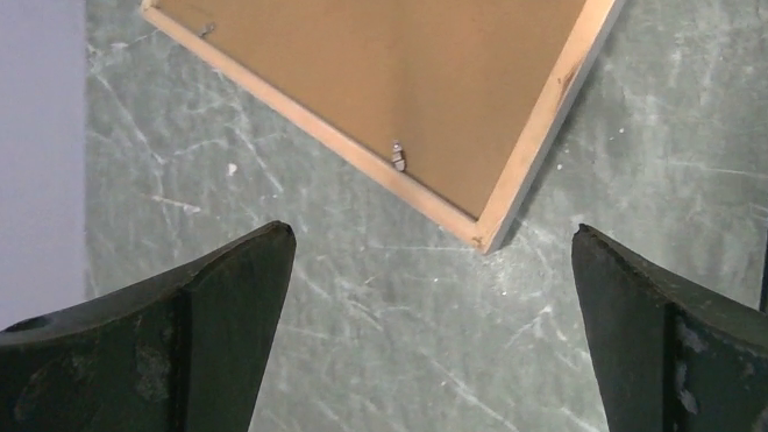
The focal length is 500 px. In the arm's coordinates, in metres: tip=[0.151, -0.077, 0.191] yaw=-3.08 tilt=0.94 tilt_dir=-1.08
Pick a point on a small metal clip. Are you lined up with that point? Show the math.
Small metal clip: pixel (397, 148)
Going straight down, the gripper lands at: (591, 177)
Gap right in the image: about -0.136 m
Gap up in the image: about 0.015 m
Image right, in the arm's axes = (cos(yaw), sin(yaw)) = (cos(-3.08), sin(-3.08)) = (-0.998, -0.062)
Image up, in the arm's axes = (-sin(yaw), cos(yaw)) = (0.062, -0.998)
Move = gap right * image right + gap up * image up = -0.136 * (-0.998, -0.062) + 0.015 * (0.062, -0.998) = (0.137, -0.007) m
New position = tip + move = (0.151, -0.077) + (0.137, -0.007) = (0.288, -0.084) m
Distance to move = sqrt(0.137^2 + (-0.007)^2) = 0.137 m
Lined up (within 0.02 m)? 0.137 >= 0.02, so no
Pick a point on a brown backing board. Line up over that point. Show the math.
Brown backing board: pixel (404, 18)
Going straight down, the gripper lands at: (591, 177)
Gap right in the image: about -0.133 m
Gap up in the image: about 0.108 m
Image right, in the arm's axes = (cos(yaw), sin(yaw)) = (cos(-3.08), sin(-3.08)) = (-0.998, -0.062)
Image up, in the arm's axes = (-sin(yaw), cos(yaw)) = (0.062, -0.998)
Move = gap right * image right + gap up * image up = -0.133 * (-0.998, -0.062) + 0.108 * (0.062, -0.998) = (0.139, -0.100) m
New position = tip + move = (0.151, -0.077) + (0.139, -0.100) = (0.290, -0.177) m
Distance to move = sqrt(0.139^2 + (-0.100)^2) = 0.171 m
Lined up before the move (within 0.02 m)? 0.171 >= 0.02, so no
